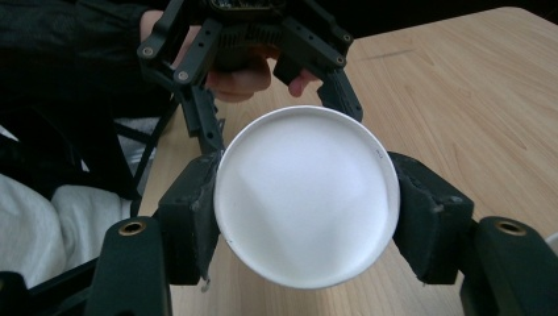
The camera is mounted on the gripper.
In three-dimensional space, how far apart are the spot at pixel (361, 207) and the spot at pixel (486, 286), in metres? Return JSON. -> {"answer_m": 0.032}
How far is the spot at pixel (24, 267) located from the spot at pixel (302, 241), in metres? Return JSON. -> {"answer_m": 0.300}
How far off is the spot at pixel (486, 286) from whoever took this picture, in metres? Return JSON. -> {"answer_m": 0.061}
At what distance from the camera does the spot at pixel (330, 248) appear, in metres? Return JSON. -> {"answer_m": 0.080}
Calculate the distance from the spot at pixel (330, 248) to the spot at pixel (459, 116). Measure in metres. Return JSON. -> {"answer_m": 0.325}
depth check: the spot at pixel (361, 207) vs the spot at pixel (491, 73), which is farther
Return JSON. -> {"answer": "spot at pixel (491, 73)"}
